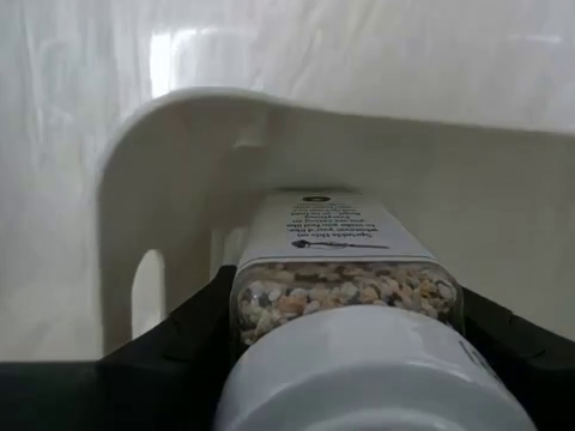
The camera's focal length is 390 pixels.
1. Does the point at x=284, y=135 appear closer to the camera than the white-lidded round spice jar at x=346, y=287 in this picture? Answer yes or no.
no
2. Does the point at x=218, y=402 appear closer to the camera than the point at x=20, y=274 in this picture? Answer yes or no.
yes
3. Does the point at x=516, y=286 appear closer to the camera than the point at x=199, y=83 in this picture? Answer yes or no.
no
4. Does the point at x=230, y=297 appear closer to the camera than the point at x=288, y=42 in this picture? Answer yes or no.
yes
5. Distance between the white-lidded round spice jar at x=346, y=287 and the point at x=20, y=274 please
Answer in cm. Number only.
15.8
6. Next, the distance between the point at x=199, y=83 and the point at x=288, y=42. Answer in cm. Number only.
3.6
